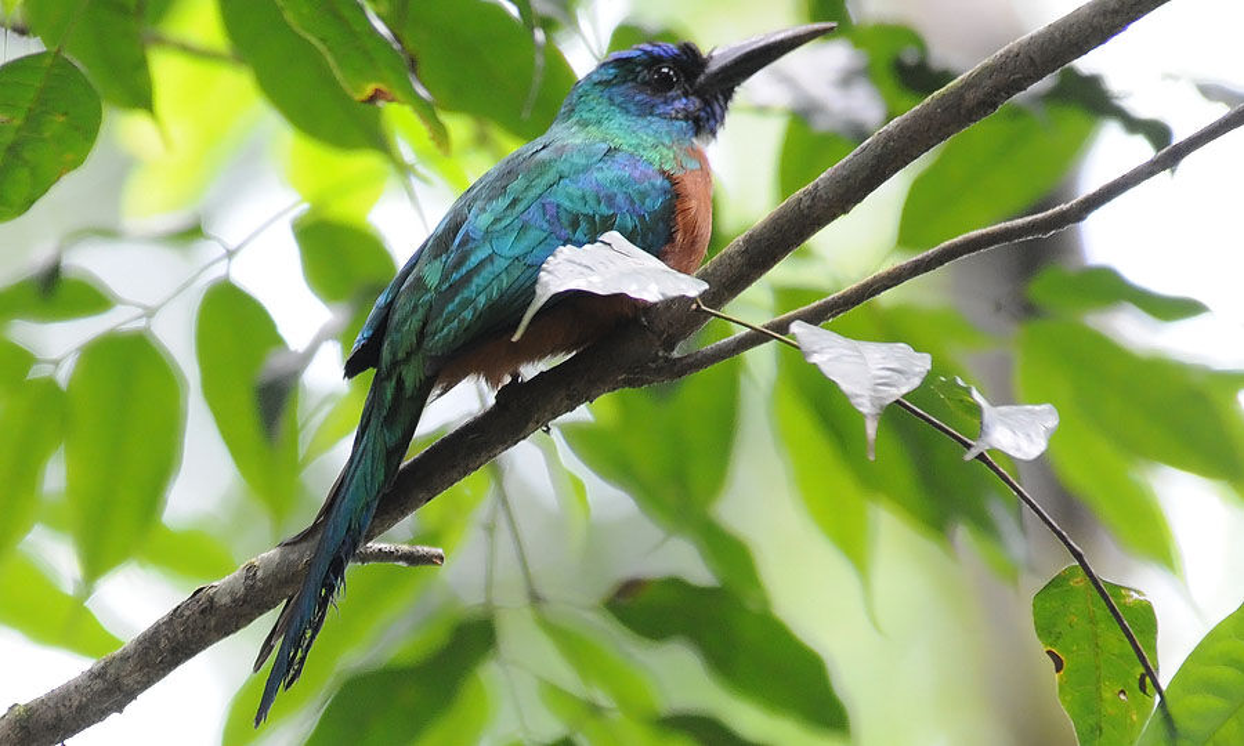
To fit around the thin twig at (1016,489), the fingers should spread 0.1 in.
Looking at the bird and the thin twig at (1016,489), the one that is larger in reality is the bird.
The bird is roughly 2.7 in across.
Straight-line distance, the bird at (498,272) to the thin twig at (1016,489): 7.8 in.
